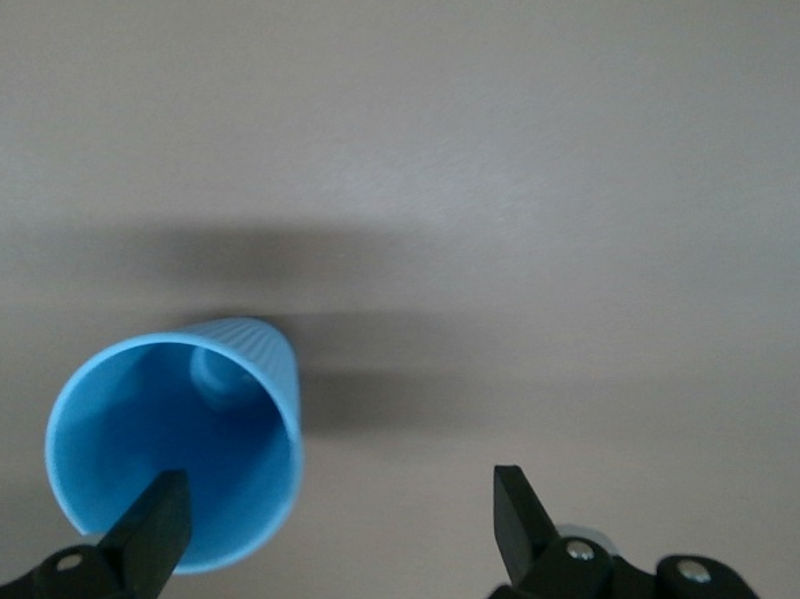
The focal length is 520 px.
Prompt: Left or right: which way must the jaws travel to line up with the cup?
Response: Left, I think.

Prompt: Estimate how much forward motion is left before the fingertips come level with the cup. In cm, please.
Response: Approximately 10.2 centimetres.

